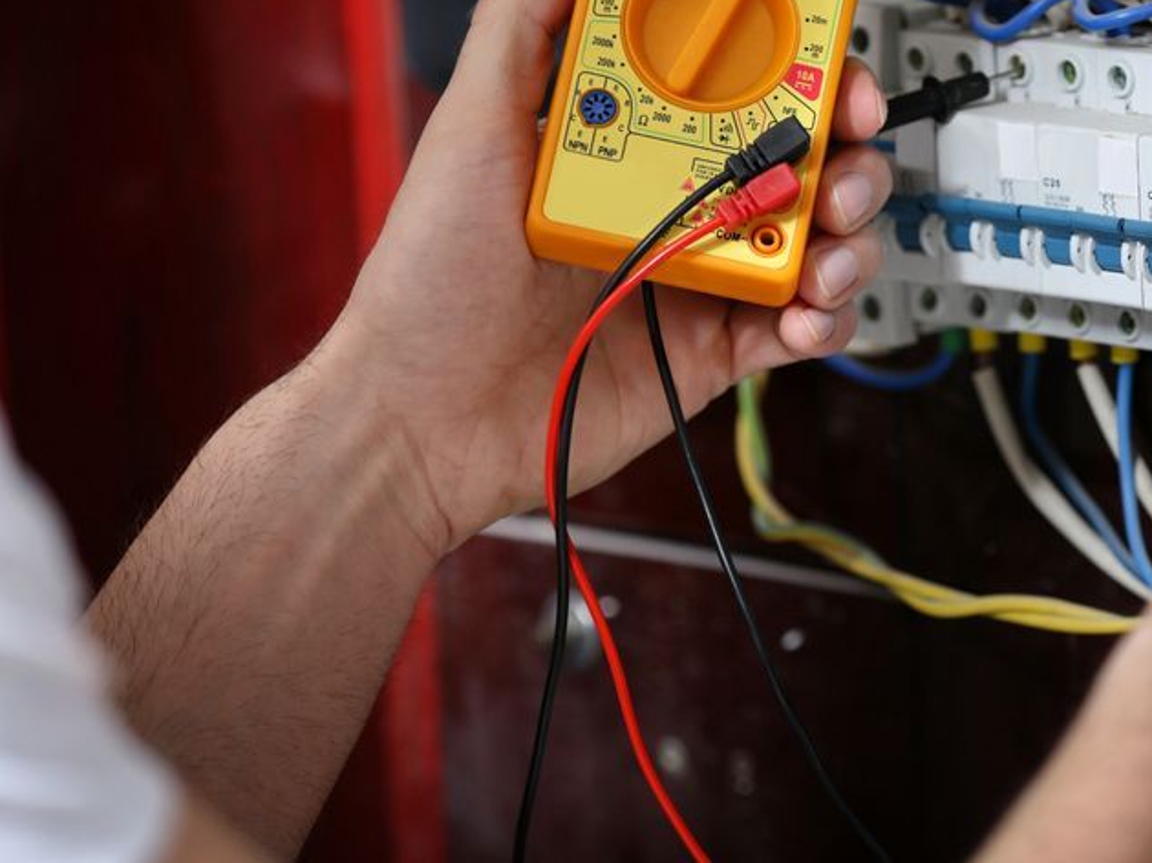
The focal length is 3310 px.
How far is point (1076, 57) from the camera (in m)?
0.77
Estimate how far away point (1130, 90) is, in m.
0.77
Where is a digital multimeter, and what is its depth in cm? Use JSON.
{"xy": [703, 26], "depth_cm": 73.9}
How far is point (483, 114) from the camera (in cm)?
75.7
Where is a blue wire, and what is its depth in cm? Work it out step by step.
Location: (1061, 465)
Opposite edges: (1023, 357), (1149, 585)
Size in the image = √((1149 − 1023)² + (585 − 357)²) = 260 px
Real size ≈ 6.5 cm
Distance = focal length × real size / size in the image = 3310 × 6.5 / 260 = 82.8 cm
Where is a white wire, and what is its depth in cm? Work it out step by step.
Location: (1043, 485)
Opposite edges: (973, 372), (1143, 598)
Size in the image = √((1143 − 973)² + (598 − 372)²) = 283 px
Real size ≈ 7.1 cm
Distance = focal length × real size / size in the image = 3310 × 7.1 / 283 = 83.0 cm
